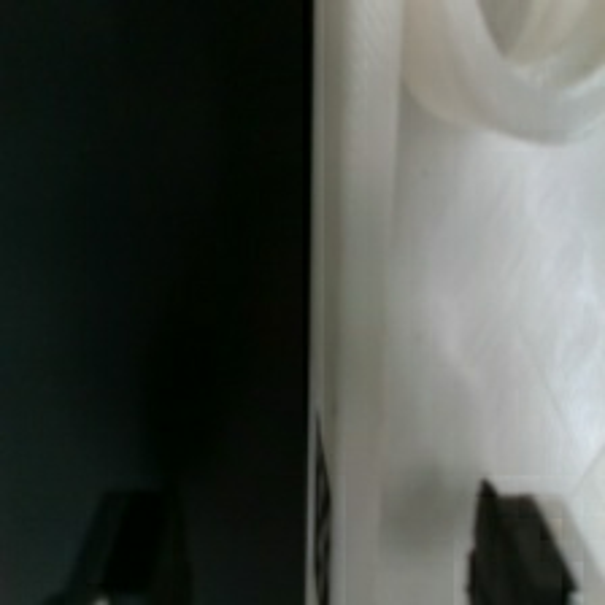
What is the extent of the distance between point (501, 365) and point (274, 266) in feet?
0.164

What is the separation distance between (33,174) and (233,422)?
0.045 meters

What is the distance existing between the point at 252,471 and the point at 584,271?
2.90 inches

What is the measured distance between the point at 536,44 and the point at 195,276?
0.224 feet

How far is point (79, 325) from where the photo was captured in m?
0.082

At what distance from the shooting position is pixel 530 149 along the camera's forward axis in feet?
0.276

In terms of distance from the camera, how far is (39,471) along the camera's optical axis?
86 mm

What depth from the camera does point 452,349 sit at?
0.090m

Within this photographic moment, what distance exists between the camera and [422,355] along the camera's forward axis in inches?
3.51

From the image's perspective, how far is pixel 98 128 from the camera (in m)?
0.076

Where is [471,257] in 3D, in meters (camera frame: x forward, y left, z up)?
(0.087, -0.033, 0.005)

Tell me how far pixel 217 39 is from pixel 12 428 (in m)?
0.059

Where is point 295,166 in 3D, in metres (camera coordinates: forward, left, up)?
(0.081, 0.002, 0.014)

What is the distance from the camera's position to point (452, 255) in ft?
0.283

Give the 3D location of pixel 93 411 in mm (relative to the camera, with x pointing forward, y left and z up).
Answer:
(85, 42, -13)

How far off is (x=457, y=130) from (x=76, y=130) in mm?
70

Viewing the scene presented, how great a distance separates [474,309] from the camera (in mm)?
88

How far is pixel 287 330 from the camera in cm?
8.6
